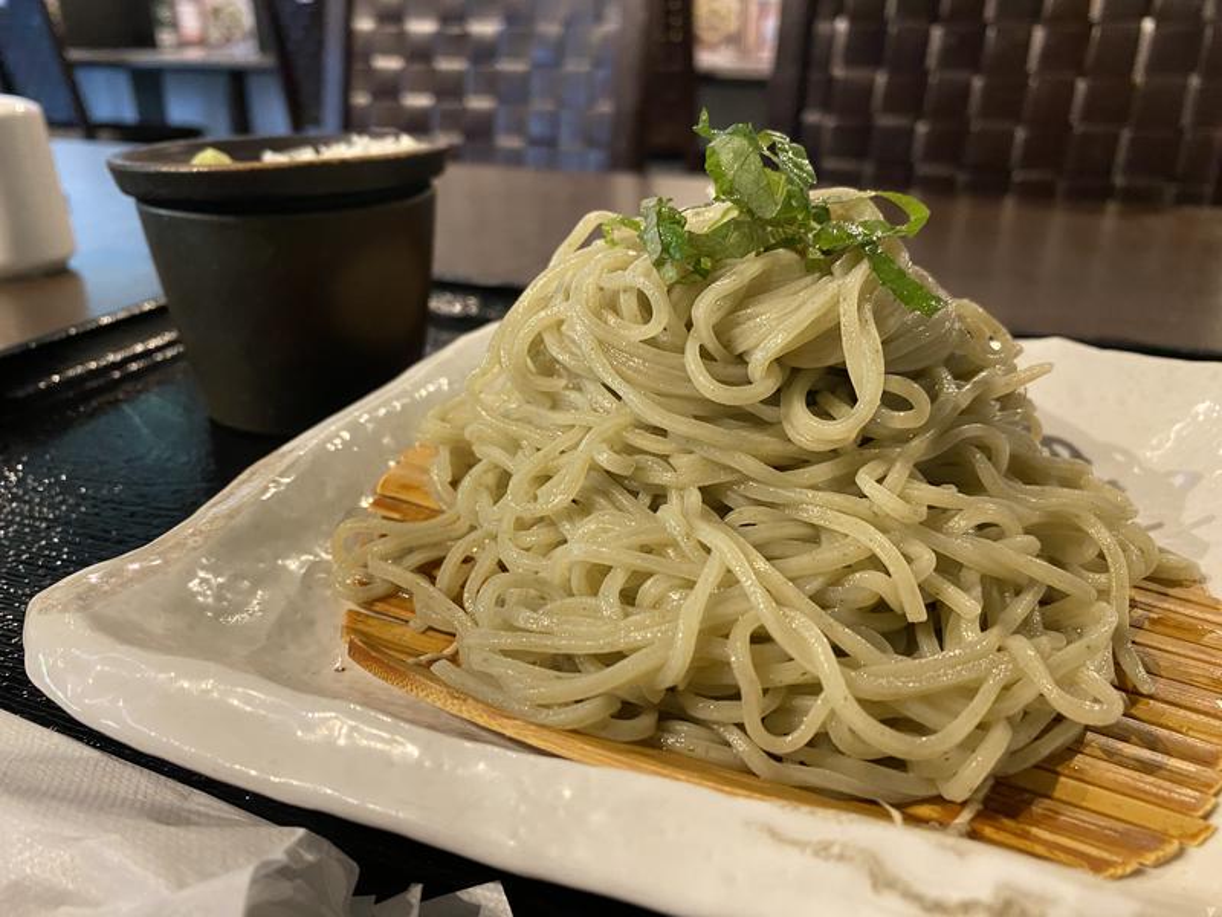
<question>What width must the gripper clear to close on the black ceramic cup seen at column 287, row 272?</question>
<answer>9.2 centimeters</answer>
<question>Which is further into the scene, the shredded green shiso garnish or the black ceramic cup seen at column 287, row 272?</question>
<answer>The black ceramic cup</answer>
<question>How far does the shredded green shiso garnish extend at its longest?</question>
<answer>5.9 centimeters</answer>
